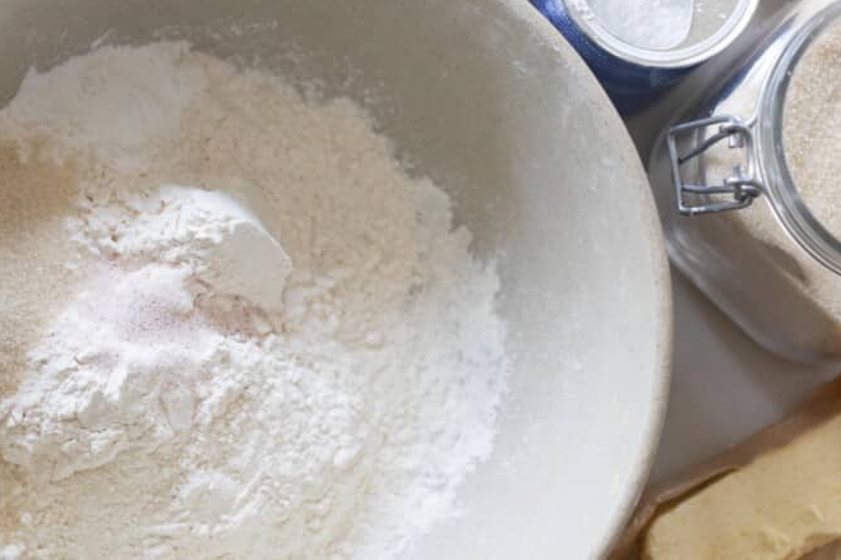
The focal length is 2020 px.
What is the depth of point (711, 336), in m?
0.757
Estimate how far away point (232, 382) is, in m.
0.662
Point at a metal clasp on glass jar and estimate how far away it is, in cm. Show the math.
Location: (729, 184)
Endpoints: (705, 119), (720, 212)
Span in pixels = sqrt((720 - 705)^2 + (212 - 119)^2) = 94 px
Actual span: about 3.1 cm
Distance = focal length * actual span / span in pixels = 2020 * 3.1 / 94 = 66.6 cm
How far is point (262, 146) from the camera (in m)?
0.704
